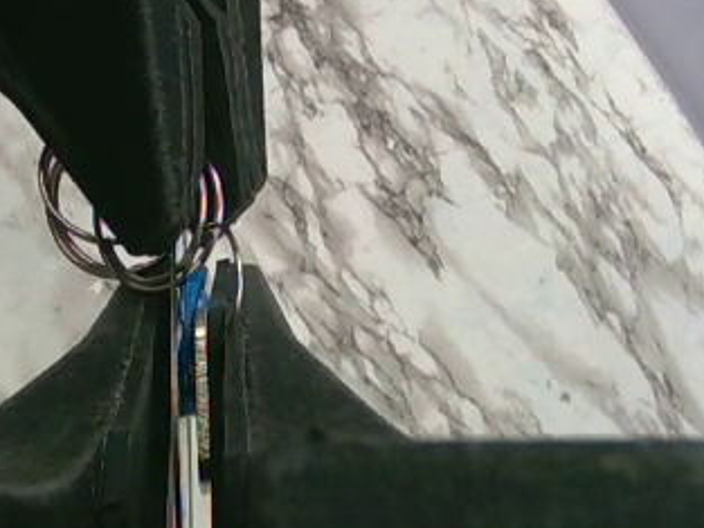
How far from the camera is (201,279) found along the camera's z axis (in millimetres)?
124

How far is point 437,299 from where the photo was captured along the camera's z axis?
0.534m

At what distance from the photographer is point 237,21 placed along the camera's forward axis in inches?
4.59

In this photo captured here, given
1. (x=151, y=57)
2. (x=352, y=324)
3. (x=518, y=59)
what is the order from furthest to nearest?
(x=518, y=59) → (x=352, y=324) → (x=151, y=57)

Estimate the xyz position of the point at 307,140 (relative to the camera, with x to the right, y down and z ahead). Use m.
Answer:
(-0.028, -0.075, 0.531)

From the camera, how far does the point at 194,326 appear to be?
118mm

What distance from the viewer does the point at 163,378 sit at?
108mm

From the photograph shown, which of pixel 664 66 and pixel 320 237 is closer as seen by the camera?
pixel 320 237

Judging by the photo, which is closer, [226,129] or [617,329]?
[226,129]

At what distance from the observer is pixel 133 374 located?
9.5cm

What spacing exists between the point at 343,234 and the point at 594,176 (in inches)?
9.19

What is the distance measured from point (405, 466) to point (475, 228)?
54.6cm

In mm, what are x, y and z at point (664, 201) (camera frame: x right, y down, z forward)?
(231, -49, 689)

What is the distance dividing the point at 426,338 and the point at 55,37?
0.420m

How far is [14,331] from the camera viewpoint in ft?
1.294

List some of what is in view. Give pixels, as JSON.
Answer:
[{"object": "thin wire keyring", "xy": [82, 232]}, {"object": "blue-headed key", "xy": [185, 479]}]

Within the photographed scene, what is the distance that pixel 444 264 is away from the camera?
549mm

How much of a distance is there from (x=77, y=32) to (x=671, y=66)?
73.1cm
